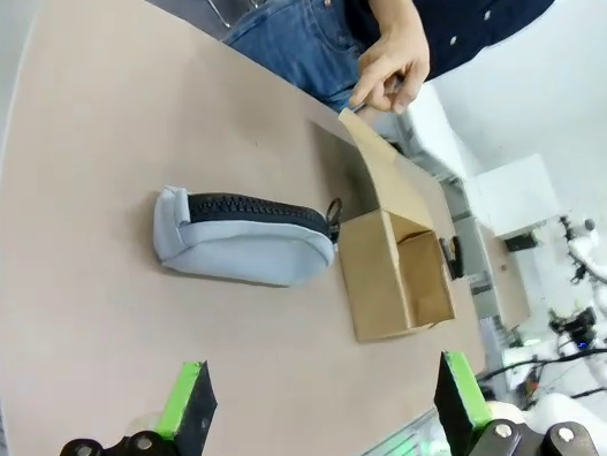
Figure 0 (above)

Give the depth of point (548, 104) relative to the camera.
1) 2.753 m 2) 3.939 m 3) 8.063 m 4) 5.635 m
1
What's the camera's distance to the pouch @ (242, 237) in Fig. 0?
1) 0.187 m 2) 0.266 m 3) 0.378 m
3
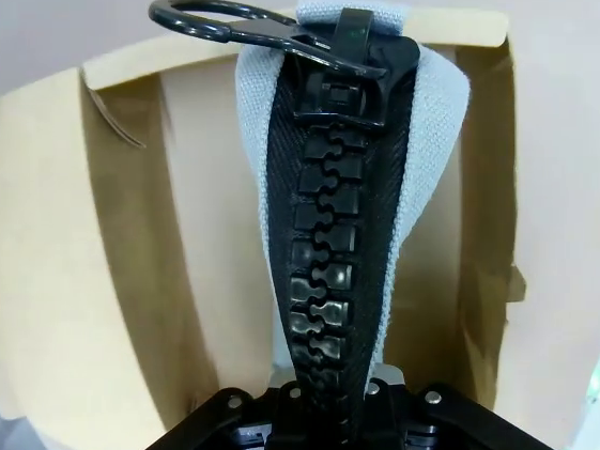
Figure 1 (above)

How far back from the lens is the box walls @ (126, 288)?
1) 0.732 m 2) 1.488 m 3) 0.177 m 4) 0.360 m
3
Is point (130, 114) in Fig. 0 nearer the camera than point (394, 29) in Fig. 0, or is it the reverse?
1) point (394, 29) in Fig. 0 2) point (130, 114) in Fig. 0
2
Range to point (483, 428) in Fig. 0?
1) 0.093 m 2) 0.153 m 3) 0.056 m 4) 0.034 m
1
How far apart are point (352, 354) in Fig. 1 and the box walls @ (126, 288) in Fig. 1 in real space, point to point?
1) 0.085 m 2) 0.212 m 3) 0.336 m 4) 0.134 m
4
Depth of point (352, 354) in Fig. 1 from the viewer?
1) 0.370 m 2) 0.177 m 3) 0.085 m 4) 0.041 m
3
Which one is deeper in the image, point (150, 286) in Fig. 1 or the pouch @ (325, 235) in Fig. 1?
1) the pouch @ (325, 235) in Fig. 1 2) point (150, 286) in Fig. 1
2
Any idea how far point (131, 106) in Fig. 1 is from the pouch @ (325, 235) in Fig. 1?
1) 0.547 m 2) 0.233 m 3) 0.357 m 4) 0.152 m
4
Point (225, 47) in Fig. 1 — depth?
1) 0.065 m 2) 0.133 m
2
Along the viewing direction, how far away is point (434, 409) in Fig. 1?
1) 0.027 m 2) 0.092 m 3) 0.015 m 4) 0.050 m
2
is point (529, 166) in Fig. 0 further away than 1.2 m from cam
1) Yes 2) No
1
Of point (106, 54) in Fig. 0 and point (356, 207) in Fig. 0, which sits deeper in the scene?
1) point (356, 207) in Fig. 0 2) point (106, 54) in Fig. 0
1
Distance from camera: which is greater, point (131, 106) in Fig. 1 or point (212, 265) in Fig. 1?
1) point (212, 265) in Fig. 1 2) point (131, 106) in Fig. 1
1
